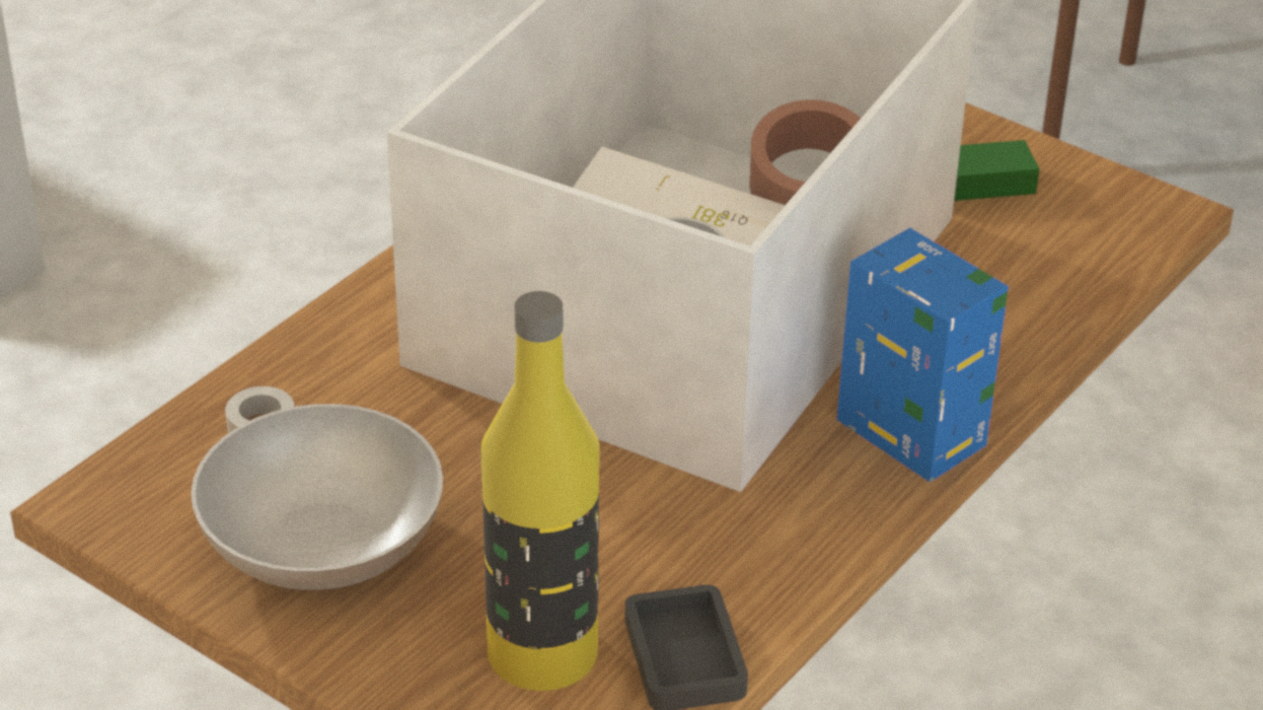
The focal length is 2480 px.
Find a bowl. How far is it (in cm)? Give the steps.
Position in the image: (318, 495)
Opposite edges: (191, 497), (440, 497)
Size in the image = 440 - 191 = 249 px
Actual size ~ 17.6 cm
Distance from the camera = focal length * actual size / size in the image = 2480 * 17.6 / 249 = 175.3 cm
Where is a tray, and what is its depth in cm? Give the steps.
Position in the image: (685, 648)
Opposite edges: (637, 661), (734, 633)
Size in the image = sqrt((734 - 637)**2 + (661 - 633)**2) = 101 px
Actual size ~ 7.2 cm
Distance from the camera = focal length * actual size / size in the image = 2480 * 7.2 / 101 = 176.8 cm
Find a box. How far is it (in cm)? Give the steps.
Position in the image: (921, 353)
Opposite edges: (903, 464), (933, 242)
Size in the image = sqrt((933 - 903)**2 + (464 - 242)**2) = 224 px
Actual size ~ 17.0 cm
Distance from the camera = focal length * actual size / size in the image = 2480 * 17.0 / 224 = 188.2 cm
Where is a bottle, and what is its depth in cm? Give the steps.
Position in the image: (541, 515)
Opposite edges: (482, 490), (598, 490)
Size in the image = 598 - 482 = 116 px
Actual size ~ 7.4 cm
Distance from the camera = focal length * actual size / size in the image = 2480 * 7.4 / 116 = 158.2 cm
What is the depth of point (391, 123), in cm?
387.9
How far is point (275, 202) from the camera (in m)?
3.710
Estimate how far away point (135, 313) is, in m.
3.497
